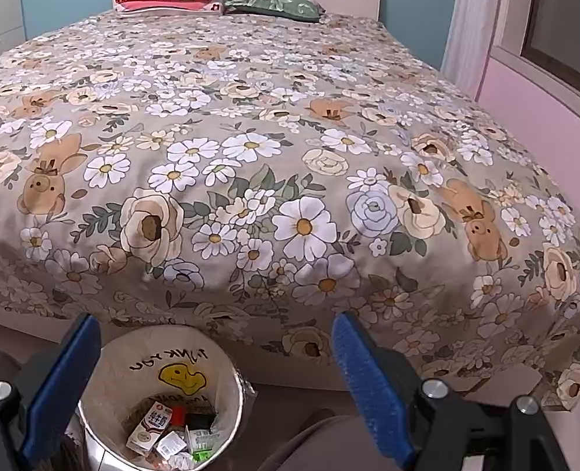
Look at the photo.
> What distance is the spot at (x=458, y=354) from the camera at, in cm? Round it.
Maybe 50 cm.
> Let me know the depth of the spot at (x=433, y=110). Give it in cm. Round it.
Close to 78 cm.
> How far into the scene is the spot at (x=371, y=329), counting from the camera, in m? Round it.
0.46 m or so.
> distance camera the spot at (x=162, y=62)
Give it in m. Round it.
Around 0.81 m.
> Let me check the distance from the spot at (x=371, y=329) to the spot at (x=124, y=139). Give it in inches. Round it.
I get 17 in.
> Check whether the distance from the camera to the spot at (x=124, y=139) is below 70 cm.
Yes.
